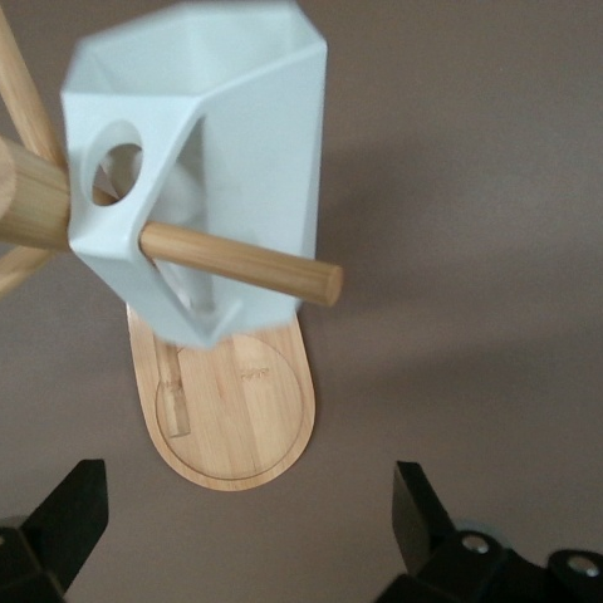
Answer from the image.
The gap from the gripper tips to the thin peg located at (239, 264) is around 3.4 in.
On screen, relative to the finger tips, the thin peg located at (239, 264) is higher.
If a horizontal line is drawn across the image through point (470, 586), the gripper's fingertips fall above it.
